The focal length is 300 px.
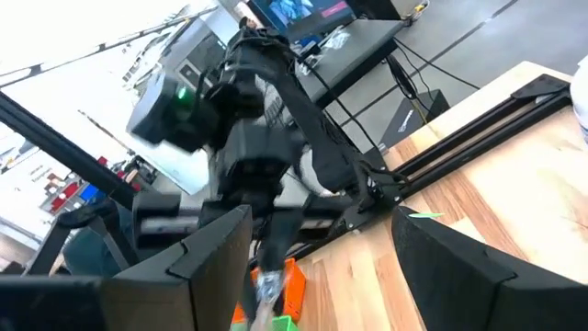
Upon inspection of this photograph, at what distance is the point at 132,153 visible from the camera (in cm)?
419.3

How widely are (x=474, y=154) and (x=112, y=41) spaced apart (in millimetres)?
4619

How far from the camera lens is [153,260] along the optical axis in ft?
0.215

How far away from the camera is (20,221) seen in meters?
4.133

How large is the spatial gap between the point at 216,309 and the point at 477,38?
296.1 centimetres

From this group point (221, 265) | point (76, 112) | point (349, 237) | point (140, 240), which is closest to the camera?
point (221, 265)

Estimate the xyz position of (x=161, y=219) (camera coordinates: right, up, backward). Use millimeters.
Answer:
(-106, -42, -239)

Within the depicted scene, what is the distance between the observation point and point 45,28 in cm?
318.4

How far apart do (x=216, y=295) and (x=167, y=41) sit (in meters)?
4.984

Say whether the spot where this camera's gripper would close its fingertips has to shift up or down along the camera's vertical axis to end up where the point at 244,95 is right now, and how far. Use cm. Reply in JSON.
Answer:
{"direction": "up", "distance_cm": 9.8}

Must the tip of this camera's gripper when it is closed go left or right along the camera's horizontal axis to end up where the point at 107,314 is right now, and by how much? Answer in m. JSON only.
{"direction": "left", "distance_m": 0.034}

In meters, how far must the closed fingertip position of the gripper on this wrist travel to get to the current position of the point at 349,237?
0.538

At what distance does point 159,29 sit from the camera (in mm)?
4251

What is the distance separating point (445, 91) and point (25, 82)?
13.056 ft

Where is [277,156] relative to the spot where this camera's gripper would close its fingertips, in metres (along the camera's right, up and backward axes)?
(-0.023, 0.027, -0.134)

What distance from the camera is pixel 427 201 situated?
0.547 meters

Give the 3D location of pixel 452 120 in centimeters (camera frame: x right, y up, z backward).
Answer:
(34.7, 10.1, -64.9)

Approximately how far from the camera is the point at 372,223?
23.71 inches

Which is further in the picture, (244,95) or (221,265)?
(244,95)

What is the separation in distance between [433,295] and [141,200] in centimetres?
21.0

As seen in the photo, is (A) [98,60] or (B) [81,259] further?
(A) [98,60]

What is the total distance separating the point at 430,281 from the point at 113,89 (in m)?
4.768

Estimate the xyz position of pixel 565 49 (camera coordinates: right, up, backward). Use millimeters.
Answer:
(1560, 676, -1703)

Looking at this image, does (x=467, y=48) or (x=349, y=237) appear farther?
(x=467, y=48)

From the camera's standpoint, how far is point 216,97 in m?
0.305

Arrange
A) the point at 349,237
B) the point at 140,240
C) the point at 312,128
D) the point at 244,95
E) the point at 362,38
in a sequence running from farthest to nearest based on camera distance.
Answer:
the point at 362,38
the point at 349,237
the point at 312,128
the point at 244,95
the point at 140,240

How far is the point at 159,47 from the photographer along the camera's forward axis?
4.292 metres
